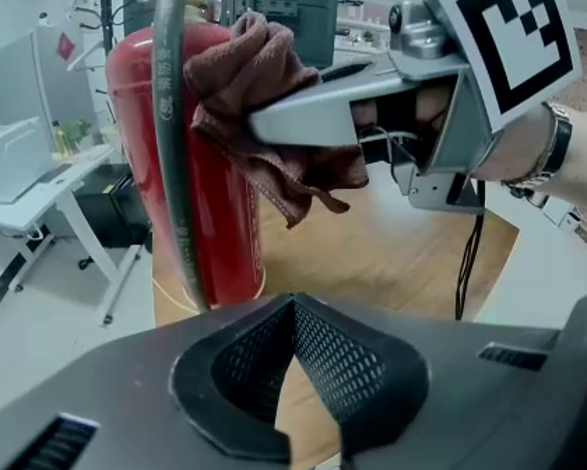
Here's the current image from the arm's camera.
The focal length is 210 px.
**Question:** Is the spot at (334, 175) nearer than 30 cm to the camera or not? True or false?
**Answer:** true

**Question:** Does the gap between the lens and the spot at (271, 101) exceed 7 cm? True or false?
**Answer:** true

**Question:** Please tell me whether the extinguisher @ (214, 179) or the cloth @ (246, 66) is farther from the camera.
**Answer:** the extinguisher

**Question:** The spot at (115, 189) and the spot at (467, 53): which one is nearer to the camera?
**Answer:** the spot at (467, 53)

